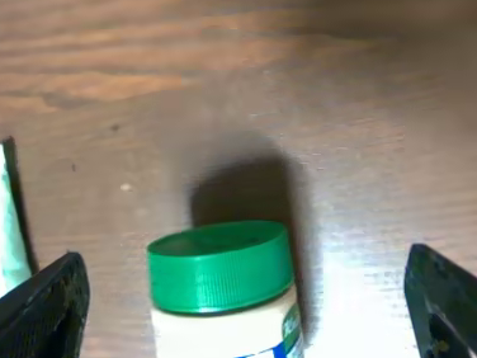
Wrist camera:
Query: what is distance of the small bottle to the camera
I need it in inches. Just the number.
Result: 5.8
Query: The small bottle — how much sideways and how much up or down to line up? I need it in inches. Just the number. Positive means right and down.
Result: (-0.2, +2.0)
